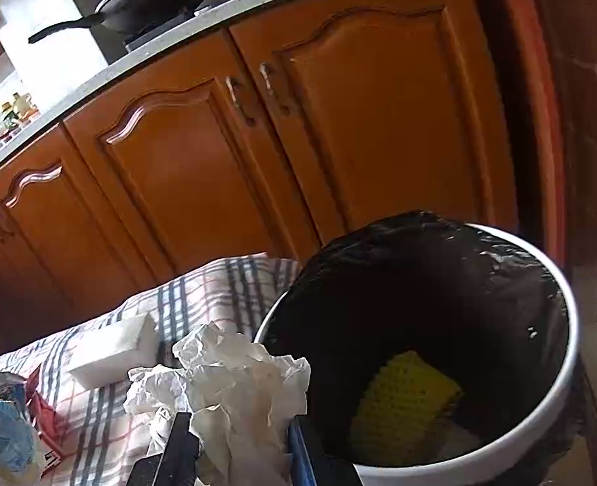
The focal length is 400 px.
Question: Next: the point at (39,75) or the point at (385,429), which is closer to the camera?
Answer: The point at (385,429).

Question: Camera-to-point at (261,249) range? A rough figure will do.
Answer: 94 cm.

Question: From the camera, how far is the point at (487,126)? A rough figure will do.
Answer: 70 cm.

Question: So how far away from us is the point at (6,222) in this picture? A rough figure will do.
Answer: 101 cm.

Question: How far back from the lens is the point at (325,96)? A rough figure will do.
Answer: 74 cm.

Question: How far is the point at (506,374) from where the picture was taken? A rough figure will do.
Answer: 28 cm.

